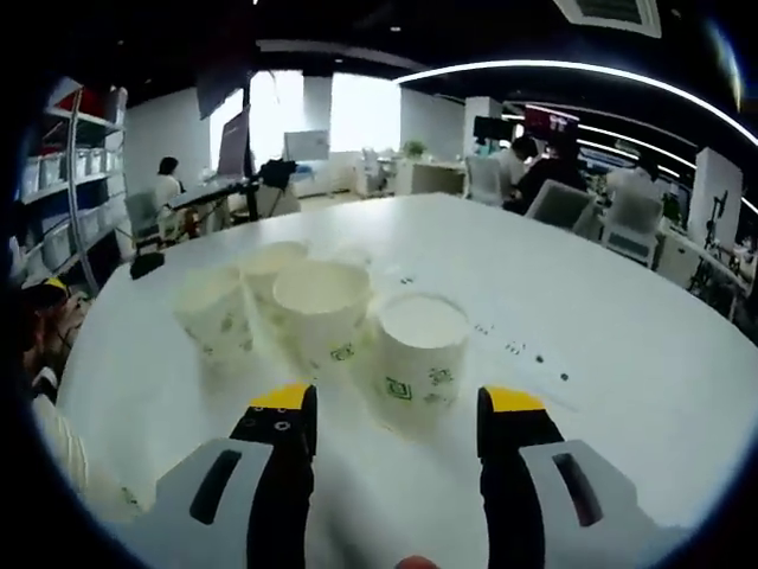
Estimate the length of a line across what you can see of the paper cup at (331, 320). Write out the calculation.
Physical span: about 5.5 cm
Edges: (284, 320), (363, 320)
Span in the image = 363 - 284 = 79 px
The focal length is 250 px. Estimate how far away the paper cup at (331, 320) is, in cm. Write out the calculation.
Depth = focal length * physical span / span in the image = 250 * 5.5 / 79 = 17.4 cm
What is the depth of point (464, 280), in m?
0.355
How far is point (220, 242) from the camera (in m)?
0.476
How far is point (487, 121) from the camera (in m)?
3.351
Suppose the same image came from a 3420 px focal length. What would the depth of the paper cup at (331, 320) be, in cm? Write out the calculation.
Depth = focal length * physical span / span in the image = 3420 * 5.5 / 79 = 238.1 cm
